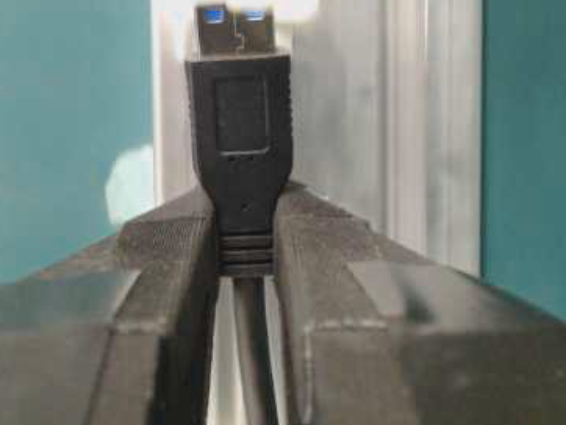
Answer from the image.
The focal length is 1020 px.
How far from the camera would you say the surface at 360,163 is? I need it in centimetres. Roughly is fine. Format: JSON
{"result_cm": 19}

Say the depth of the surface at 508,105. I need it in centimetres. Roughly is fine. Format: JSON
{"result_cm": 22}

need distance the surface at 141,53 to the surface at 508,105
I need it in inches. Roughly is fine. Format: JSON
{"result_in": 3}

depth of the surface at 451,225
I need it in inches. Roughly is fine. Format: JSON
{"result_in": 7}

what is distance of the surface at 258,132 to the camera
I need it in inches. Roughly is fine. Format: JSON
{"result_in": 6}

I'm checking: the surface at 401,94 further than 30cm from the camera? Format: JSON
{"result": false}

